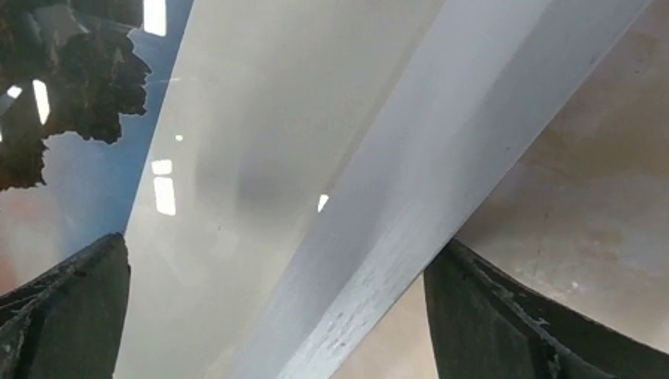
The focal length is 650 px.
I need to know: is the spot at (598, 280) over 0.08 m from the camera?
Yep
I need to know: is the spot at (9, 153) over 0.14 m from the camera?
Yep
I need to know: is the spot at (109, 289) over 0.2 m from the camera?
Nope
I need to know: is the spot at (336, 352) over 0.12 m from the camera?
Yep
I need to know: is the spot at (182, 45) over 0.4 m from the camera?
Nope
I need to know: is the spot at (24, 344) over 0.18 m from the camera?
Nope
